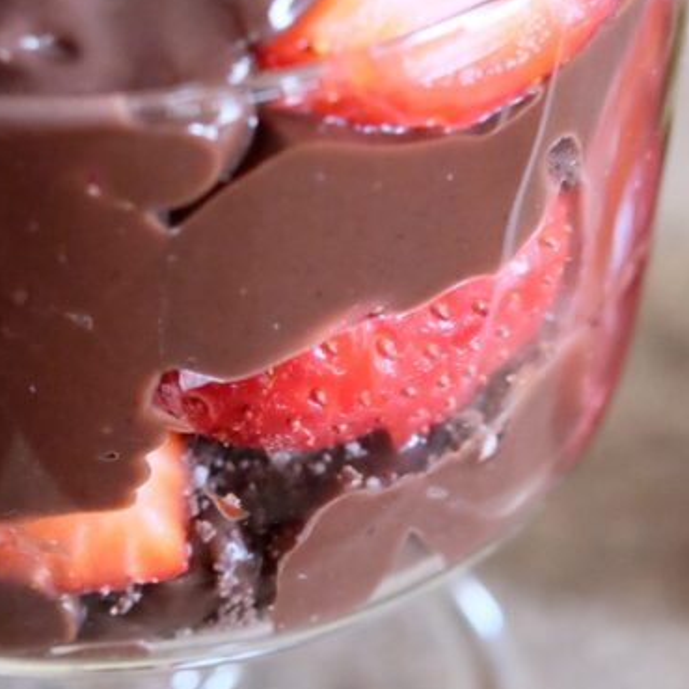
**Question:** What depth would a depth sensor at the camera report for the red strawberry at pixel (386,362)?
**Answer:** about 208 mm

